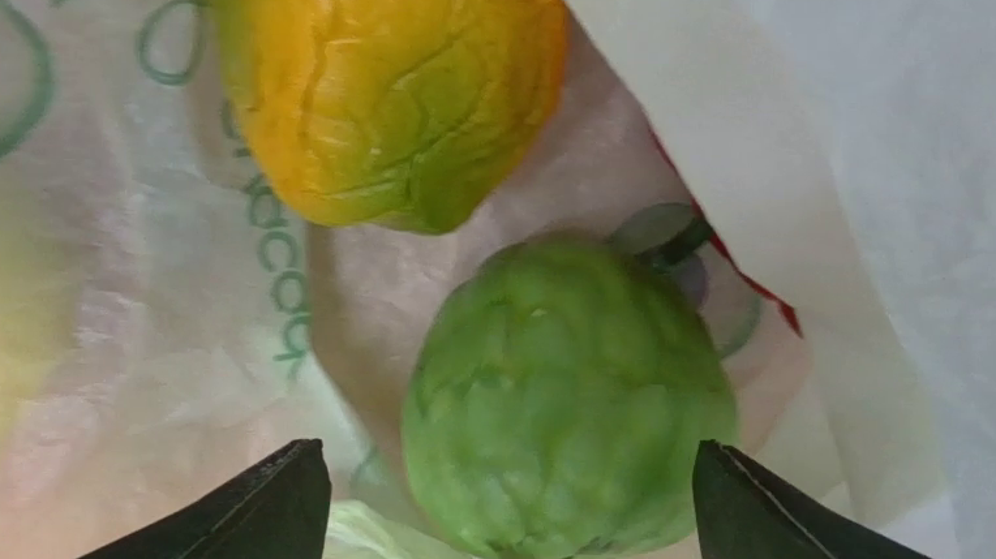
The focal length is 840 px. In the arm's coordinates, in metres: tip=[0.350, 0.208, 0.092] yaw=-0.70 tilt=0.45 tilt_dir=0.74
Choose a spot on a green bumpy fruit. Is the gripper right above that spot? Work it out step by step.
Green bumpy fruit: pixel (567, 403)
Where the gripper would land: (508, 456)
Gap right in the picture ≈ 0.010 m
Gap up in the picture ≈ 0.008 m
Picture right, in the arm's axes = (cos(yaw), sin(yaw)) = (cos(-0.70), sin(-0.70)) = (0.765, -0.644)
Picture up, in the arm's axes = (-sin(yaw), cos(yaw)) = (0.644, 0.765)
Move = gap right × picture right + gap up × picture up = 0.010 × (0.765, -0.644) + 0.008 × (0.644, 0.765) = (0.013, 0.000) m
Goal = tip + move = (0.350, 0.208) + (0.013, 0.000) = (0.363, 0.208) m
Length of the move = √(0.013² + 0.000²) = 0.013 m
Lined up (within 0.02 m)? 0.013 < 0.02, so yes
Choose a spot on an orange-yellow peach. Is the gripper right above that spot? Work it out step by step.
Orange-yellow peach: pixel (385, 55)
Where the gripper would land: (508, 456)
Gap right in the picture ≈ -0.018 m
Gap up in the picture ≈ 0.068 m
Picture right, in the arm's axes = (cos(yaw), sin(yaw)) = (cos(-0.70), sin(-0.70)) = (0.765, -0.644)
Picture up, in the arm's axes = (-sin(yaw), cos(yaw)) = (0.644, 0.765)
Move = gap right × picture right + gap up × picture up = -0.018 × (0.765, -0.644) + 0.068 × (0.644, 0.765) = (0.030, 0.064) m
Goal = tip + move = (0.350, 0.208) + (0.030, 0.064) = (0.380, 0.272) m
Length of the move = √(0.030² + 0.064²) = 0.071 m
Lined up (within 0.02 m)? 0.071 ≥ 0.02, so no
